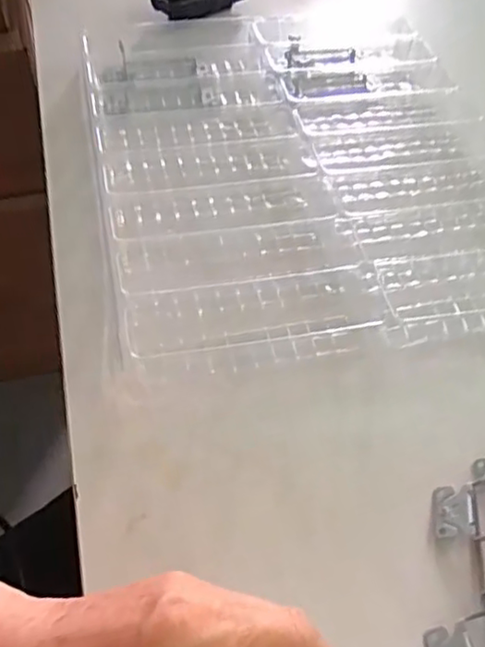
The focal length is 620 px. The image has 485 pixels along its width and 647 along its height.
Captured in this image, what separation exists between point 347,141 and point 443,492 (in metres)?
0.34

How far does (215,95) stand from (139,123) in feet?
0.31

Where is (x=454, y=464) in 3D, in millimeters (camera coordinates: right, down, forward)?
(126, 84, 357)

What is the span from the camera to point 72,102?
1.933 feet

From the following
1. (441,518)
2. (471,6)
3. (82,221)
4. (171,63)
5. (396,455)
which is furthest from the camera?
(471,6)

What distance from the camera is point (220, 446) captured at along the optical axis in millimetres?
371

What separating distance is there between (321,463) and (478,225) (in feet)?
0.84

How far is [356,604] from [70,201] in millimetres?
369

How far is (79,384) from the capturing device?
15.58 inches

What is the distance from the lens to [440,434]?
0.37 metres

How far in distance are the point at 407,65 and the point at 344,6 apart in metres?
0.26

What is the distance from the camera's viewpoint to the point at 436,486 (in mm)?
349

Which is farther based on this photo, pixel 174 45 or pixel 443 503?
pixel 174 45

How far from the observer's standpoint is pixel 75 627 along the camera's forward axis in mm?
224

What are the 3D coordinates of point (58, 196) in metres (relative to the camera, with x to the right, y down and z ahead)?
(-0.147, -0.100, 0.517)

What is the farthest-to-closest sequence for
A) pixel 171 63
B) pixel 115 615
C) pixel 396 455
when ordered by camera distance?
pixel 171 63 → pixel 396 455 → pixel 115 615

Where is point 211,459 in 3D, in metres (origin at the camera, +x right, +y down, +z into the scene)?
(-0.019, 0.081, 0.365)

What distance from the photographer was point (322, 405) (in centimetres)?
39.0

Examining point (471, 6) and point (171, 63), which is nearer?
point (171, 63)

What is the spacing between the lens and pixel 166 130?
56.8cm

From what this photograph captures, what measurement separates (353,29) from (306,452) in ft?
2.24

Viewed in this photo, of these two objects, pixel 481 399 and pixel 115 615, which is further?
pixel 481 399

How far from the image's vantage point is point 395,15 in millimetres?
857
